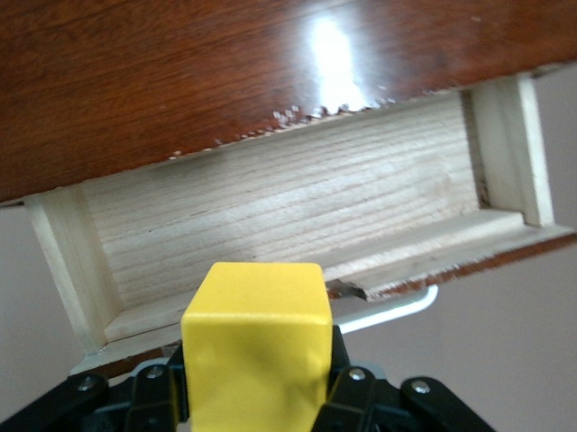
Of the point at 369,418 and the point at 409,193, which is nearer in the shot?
the point at 369,418

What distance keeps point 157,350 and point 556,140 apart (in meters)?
0.476

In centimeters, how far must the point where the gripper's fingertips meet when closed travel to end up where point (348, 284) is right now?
8.5

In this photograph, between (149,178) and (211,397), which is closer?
(211,397)

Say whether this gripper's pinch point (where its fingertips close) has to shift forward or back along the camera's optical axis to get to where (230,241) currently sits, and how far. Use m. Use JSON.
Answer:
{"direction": "forward", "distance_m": 0.109}

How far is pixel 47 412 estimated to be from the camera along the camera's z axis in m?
0.096

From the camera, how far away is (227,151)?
10.43 inches

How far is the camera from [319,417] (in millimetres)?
89

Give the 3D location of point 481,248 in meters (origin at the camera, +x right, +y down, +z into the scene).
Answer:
(0.128, 0.021, 0.231)

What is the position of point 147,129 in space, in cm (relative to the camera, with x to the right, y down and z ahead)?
(-7.1, -4.4, 17.3)

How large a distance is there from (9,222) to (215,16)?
30.8cm

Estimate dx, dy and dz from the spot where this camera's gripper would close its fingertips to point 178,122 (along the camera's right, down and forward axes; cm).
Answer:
(-4.5, -10.7, 1.0)

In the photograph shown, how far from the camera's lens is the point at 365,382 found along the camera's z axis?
0.110m

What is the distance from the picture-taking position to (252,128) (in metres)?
0.177

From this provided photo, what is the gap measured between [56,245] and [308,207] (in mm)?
172

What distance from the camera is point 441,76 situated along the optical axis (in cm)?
18.1

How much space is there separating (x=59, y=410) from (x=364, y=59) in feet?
0.616

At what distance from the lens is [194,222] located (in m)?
0.269

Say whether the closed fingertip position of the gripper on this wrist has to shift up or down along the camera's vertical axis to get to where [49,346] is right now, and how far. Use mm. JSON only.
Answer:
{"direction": "down", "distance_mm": 74}

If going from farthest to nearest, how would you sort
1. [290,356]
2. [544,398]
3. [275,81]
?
[544,398], [275,81], [290,356]

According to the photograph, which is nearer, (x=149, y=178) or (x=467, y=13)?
(x=467, y=13)

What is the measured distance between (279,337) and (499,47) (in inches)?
7.27

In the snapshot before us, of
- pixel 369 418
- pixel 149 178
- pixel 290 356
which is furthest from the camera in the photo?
pixel 149 178

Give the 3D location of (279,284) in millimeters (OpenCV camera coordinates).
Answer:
(-4, 27, 140)

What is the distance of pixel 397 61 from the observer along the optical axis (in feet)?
0.587

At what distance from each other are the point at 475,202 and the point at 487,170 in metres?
0.027

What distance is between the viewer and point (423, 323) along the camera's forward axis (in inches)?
16.50
